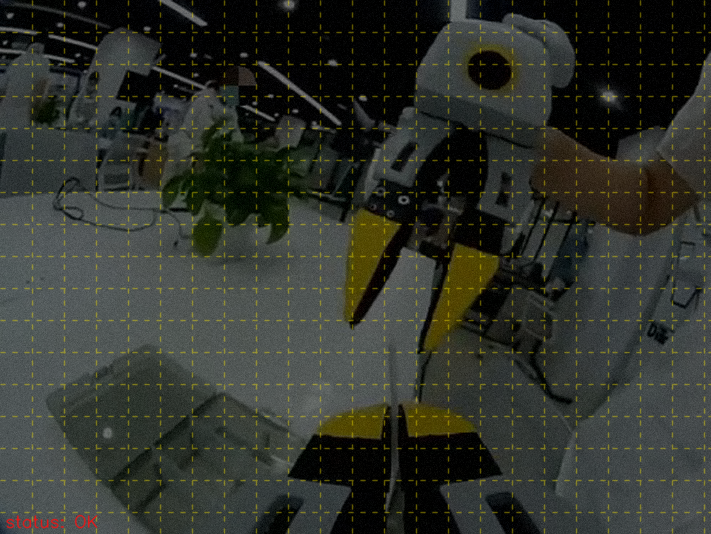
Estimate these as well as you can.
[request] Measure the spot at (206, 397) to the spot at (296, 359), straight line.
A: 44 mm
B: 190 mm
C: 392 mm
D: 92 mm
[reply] B
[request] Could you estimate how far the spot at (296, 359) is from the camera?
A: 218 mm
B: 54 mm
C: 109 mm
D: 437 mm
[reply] D
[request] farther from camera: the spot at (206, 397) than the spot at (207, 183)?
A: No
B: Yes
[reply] A
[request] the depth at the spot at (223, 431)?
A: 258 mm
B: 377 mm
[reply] A
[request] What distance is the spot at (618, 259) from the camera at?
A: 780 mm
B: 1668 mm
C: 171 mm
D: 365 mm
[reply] B
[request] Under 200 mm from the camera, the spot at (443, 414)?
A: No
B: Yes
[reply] B
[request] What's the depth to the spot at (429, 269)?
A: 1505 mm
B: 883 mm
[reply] A
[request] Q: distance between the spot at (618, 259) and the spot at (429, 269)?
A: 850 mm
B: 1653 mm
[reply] B
